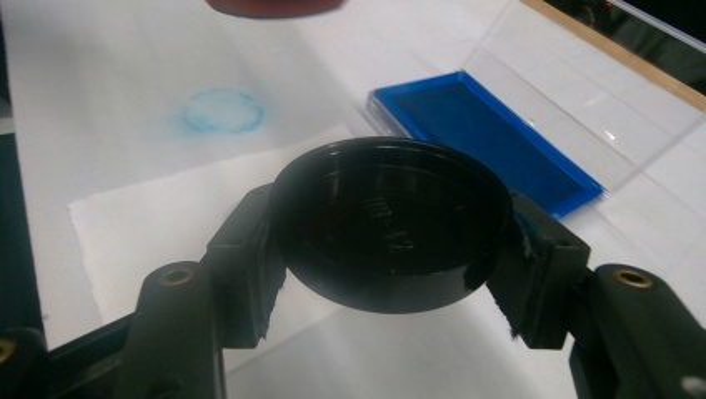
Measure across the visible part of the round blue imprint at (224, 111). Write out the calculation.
Real size: about 4.8 cm
Edge pixels: (185, 111), (263, 111)
Size in pixels = 263 - 185 = 78 px
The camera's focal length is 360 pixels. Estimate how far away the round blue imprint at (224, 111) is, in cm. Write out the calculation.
Distance from the camera = focal length * real size / size in pixels = 360 * 4.8 / 78 = 22.2 cm
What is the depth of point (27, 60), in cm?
23.0
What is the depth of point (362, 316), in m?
0.16
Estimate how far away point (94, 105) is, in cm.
21.5
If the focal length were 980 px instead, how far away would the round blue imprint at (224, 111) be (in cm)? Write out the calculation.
Distance from the camera = focal length * real size / size in pixels = 980 * 4.8 / 78 = 60.3 cm
